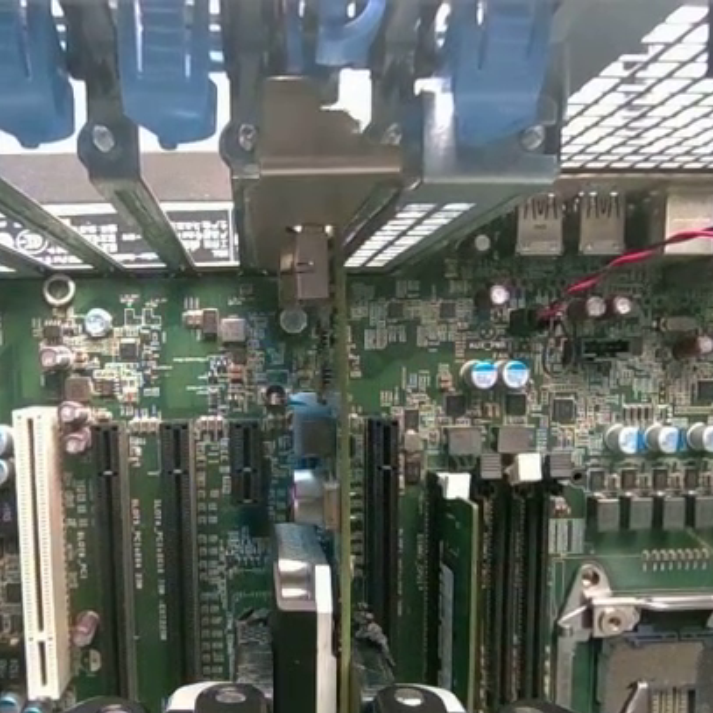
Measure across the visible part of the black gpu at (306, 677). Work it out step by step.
Physical size: about 1.2 cm
Endpoints: (274, 677), (335, 677)
Size in pixels = 335 - 274 = 61 px
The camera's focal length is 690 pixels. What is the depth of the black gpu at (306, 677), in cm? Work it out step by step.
Distance from the camera = focal length * physical size / size in pixels = 690 * 1.2 / 61 = 13.6 cm
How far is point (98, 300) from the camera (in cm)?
20.6
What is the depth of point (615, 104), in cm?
12.5
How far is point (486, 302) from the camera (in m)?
0.208
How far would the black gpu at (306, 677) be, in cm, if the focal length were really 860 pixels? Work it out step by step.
Distance from the camera = focal length * physical size / size in pixels = 860 * 1.2 / 61 = 16.9 cm
